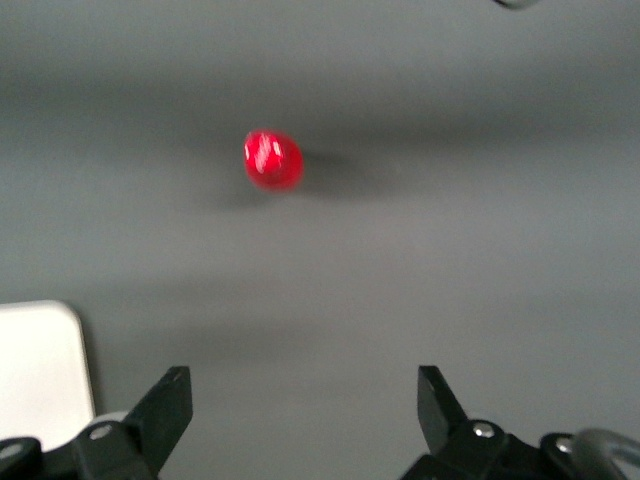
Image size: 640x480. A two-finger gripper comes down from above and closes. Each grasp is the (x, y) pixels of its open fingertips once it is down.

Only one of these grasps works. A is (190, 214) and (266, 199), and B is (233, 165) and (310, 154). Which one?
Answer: B

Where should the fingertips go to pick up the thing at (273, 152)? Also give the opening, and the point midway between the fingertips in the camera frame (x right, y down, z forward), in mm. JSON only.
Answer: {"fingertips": [[235, 163], [309, 165]], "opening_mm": 57, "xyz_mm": [-41, -60, 302]}

